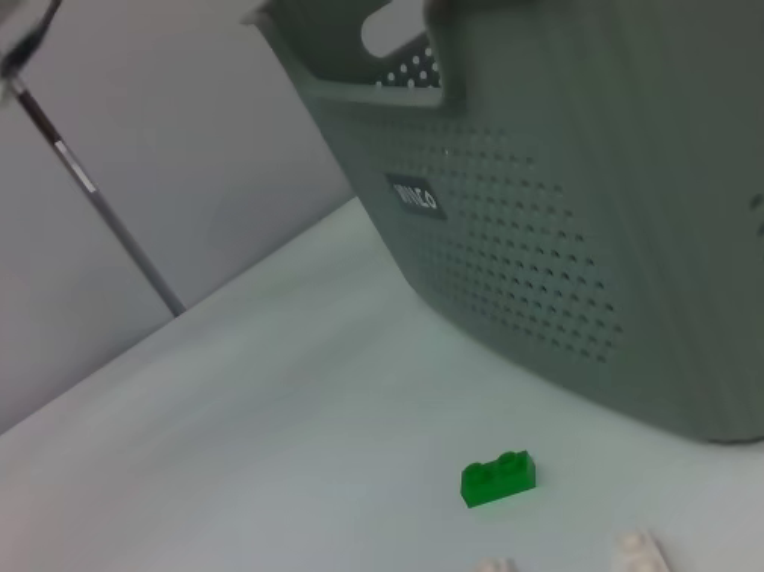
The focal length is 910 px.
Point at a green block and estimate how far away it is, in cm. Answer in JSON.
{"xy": [496, 478], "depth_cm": 39.3}
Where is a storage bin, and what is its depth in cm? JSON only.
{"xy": [660, 227], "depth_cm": 29.3}
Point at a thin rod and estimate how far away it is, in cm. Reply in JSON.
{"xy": [86, 182], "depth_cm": 75.6}
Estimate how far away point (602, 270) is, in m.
0.325
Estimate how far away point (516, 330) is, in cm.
43.0
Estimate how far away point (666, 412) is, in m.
0.361
